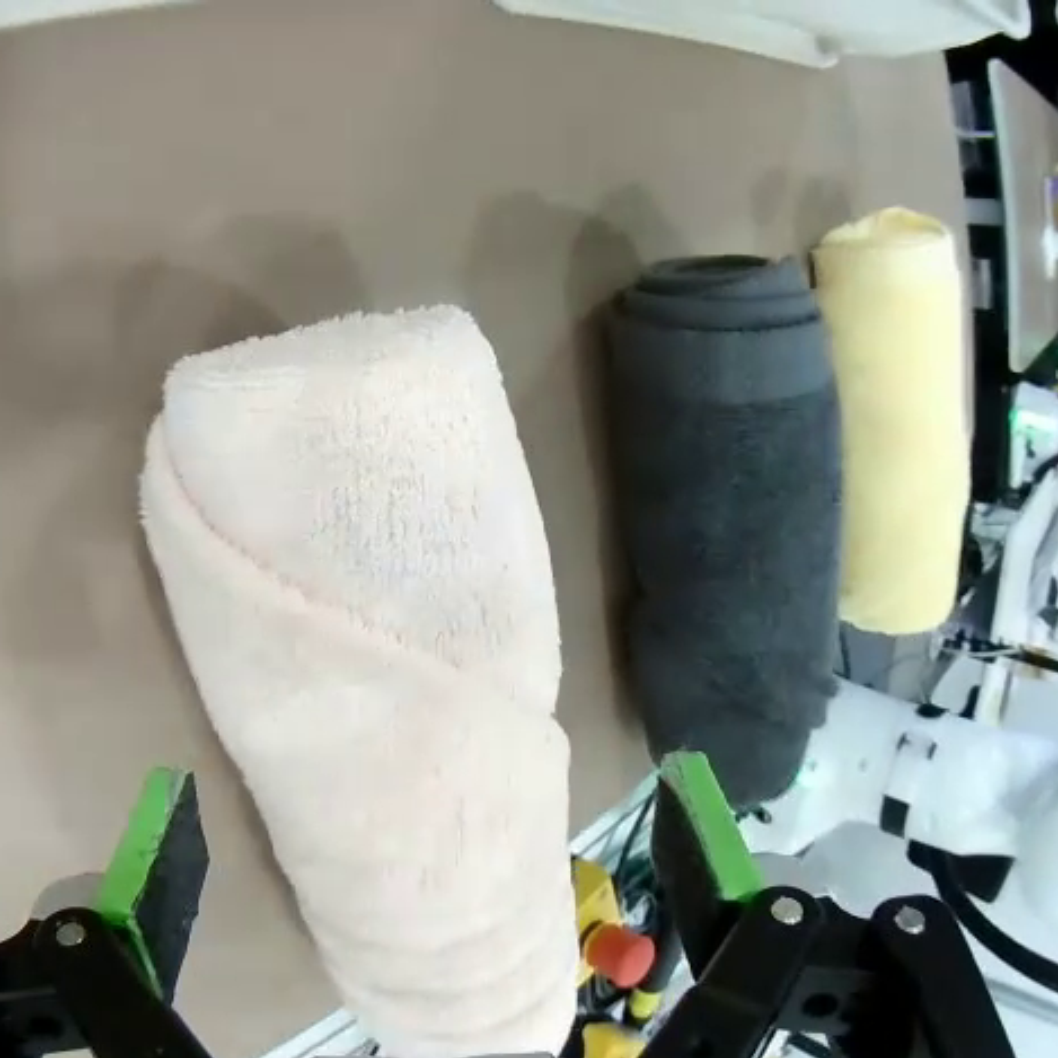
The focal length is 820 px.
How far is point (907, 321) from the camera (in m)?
0.32
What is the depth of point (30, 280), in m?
0.16
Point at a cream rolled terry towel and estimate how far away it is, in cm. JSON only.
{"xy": [375, 700], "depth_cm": 15.6}
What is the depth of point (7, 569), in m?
0.16
